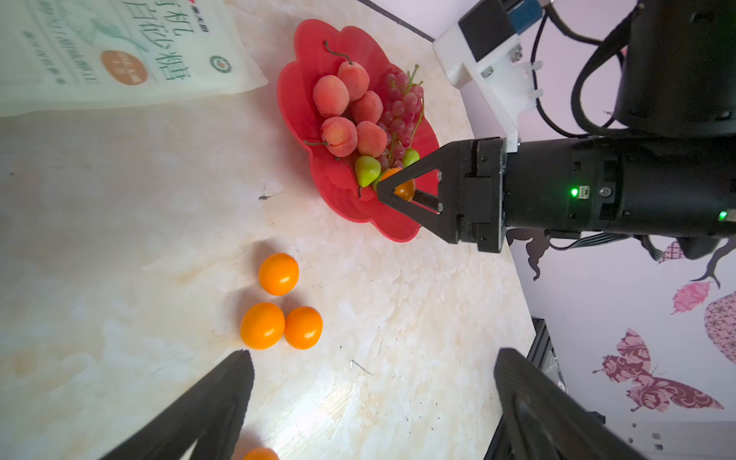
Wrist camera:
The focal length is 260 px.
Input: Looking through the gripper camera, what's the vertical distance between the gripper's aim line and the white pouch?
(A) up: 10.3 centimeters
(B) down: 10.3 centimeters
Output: A
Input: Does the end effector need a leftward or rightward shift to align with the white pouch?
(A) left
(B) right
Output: A
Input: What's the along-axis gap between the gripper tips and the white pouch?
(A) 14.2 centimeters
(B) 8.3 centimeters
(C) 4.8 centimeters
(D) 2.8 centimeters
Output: A
